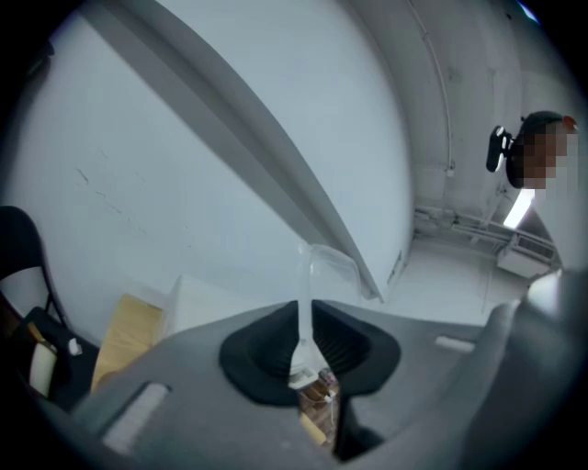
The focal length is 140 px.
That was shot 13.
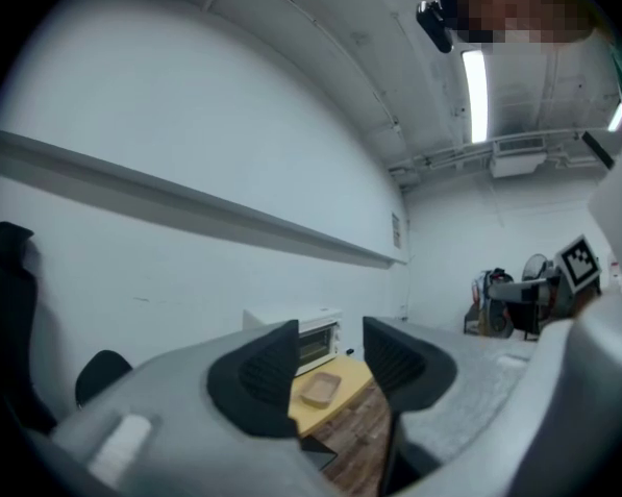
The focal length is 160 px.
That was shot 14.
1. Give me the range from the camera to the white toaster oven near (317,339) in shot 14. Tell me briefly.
It's about 82.8 centimeters away.
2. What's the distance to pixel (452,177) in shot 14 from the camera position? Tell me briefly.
That's 239.7 centimeters.
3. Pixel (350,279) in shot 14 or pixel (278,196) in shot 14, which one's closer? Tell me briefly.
Closer: pixel (278,196) in shot 14
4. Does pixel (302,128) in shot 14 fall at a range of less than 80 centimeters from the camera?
No.
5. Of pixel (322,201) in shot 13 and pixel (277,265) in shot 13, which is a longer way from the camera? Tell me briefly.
Pixel (277,265) in shot 13, it's more distant.
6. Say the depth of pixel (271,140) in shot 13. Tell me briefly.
Looks like 46.6 centimeters.
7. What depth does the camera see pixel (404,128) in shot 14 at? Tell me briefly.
About 169.7 centimeters from the camera.
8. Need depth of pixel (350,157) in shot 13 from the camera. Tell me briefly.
The depth is 59.2 centimeters.
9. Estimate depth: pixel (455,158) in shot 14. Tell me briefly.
Looks like 191.5 centimeters.
